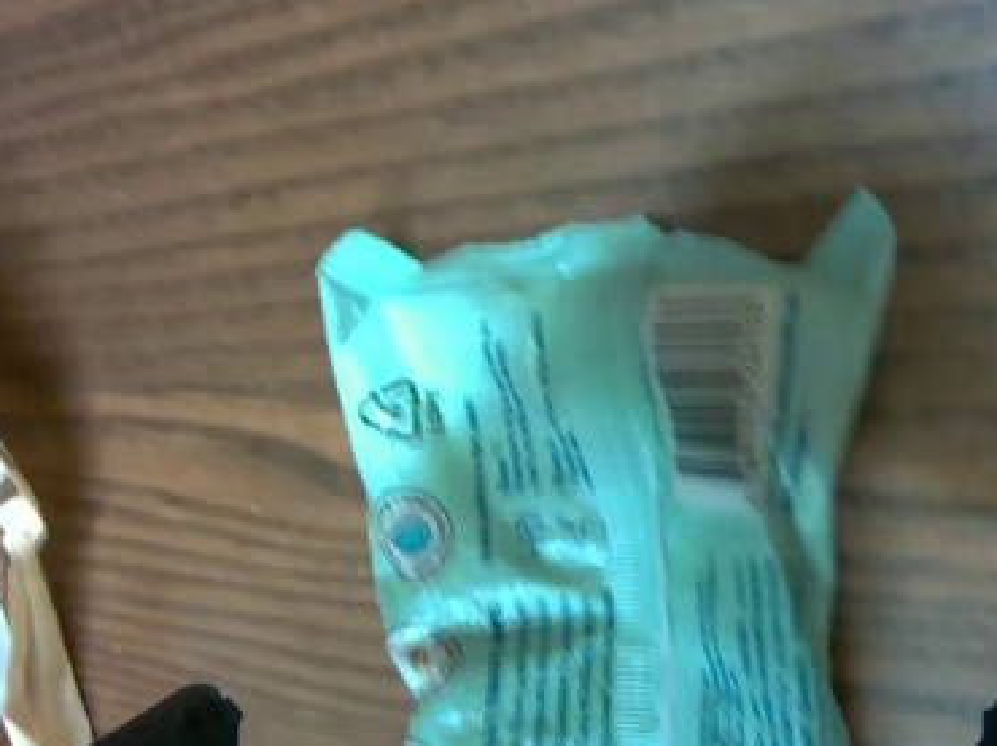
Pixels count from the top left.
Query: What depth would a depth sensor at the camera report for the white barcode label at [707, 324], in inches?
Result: I'd say 4.4 inches.
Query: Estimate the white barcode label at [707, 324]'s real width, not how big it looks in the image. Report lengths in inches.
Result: Maybe 0.6 inches.
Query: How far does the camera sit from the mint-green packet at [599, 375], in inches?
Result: 4.4 inches, roughly.
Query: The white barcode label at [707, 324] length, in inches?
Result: Around 1.0 inches, longest side.
